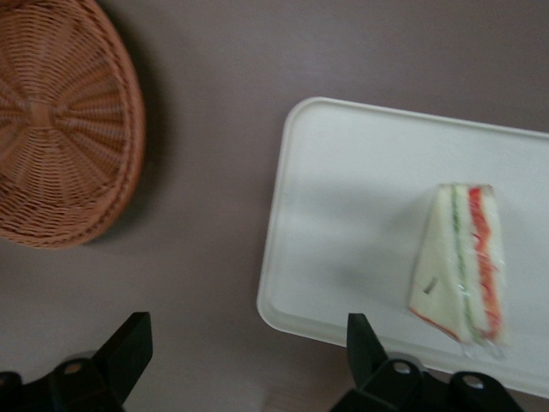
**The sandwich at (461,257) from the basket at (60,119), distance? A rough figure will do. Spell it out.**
Eighteen inches

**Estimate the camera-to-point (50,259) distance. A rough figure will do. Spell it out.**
Eighteen inches

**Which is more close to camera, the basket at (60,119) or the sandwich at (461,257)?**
The sandwich

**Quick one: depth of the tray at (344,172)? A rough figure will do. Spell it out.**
Fourteen inches

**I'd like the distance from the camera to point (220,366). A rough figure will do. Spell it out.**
Seventeen inches

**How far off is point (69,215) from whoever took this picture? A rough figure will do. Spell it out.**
Sixteen inches

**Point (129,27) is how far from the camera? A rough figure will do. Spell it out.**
Fourteen inches

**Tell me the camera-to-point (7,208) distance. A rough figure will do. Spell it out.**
Sixteen inches

